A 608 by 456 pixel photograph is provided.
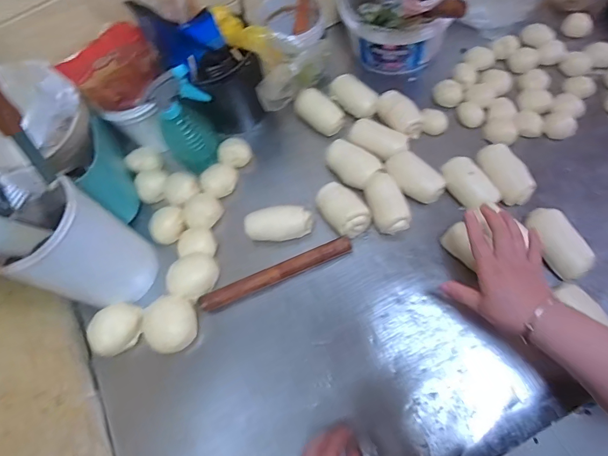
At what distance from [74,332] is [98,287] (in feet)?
0.33

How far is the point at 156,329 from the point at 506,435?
49.2 cm

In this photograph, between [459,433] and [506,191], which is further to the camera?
[506,191]

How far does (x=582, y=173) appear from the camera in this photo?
60.1 centimetres

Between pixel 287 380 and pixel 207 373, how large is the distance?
11.2cm

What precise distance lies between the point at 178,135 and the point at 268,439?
479 mm

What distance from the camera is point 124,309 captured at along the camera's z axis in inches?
23.51

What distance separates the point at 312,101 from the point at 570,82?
455 millimetres

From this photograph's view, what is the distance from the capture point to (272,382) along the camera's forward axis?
55.1cm

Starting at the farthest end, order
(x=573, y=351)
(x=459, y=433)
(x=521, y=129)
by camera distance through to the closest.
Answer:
(x=521, y=129)
(x=459, y=433)
(x=573, y=351)

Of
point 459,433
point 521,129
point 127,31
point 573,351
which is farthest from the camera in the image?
point 521,129

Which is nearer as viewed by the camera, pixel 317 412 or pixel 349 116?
pixel 317 412

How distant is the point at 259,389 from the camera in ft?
1.80

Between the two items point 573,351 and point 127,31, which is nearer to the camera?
point 573,351

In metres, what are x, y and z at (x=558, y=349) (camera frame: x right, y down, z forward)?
(0.266, 0.127, 0.389)

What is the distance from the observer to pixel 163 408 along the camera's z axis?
1.801 feet

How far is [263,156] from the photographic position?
72.9 cm

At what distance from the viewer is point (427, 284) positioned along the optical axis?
22.19 inches

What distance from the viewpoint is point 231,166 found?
2.248 ft

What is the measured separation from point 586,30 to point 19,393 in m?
1.04

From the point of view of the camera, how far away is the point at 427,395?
0.52m

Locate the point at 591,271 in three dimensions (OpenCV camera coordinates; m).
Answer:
(0.409, 0.062, 0.526)

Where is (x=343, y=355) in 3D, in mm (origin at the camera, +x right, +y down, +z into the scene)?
(57, 180, 551)
